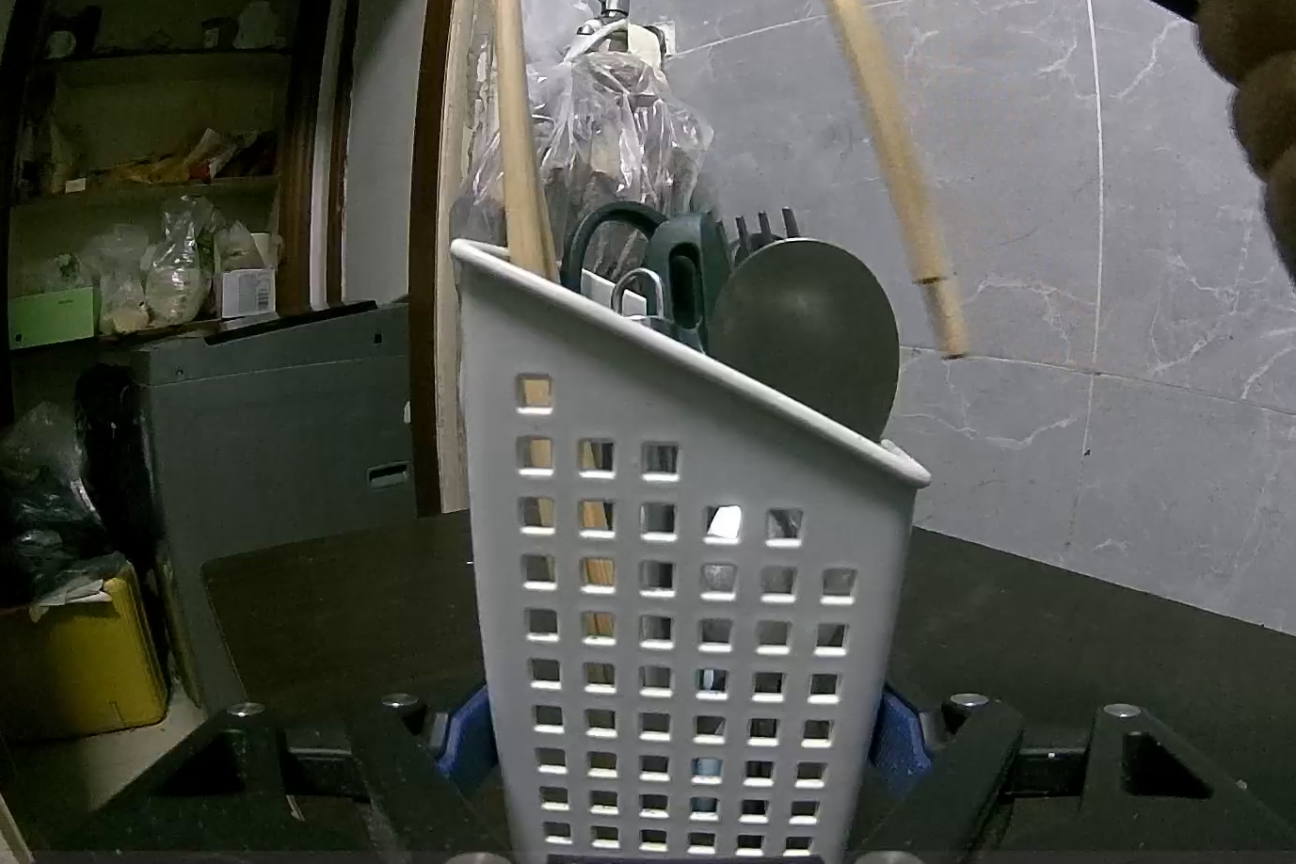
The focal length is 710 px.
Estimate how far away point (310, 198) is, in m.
1.58
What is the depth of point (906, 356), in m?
0.53
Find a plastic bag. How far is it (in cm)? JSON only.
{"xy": [610, 123], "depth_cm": 50.9}
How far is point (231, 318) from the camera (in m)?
1.51
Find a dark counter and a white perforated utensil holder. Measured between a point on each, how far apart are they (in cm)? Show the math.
Dark counter: at (1147, 658), depth ~ 32.7 cm
White perforated utensil holder: at (677, 602), depth ~ 10.4 cm
Gap across the image ~ 27.2 cm
Depth gap = 32.7 - 10.4 = 22.3 cm
Distance = sqrt(gap across the image**2 + depth gap**2) = sqrt(27.2**2 + 22.3**2) = 35.2 cm
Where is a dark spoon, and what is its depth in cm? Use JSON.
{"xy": [804, 347], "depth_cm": 11.9}
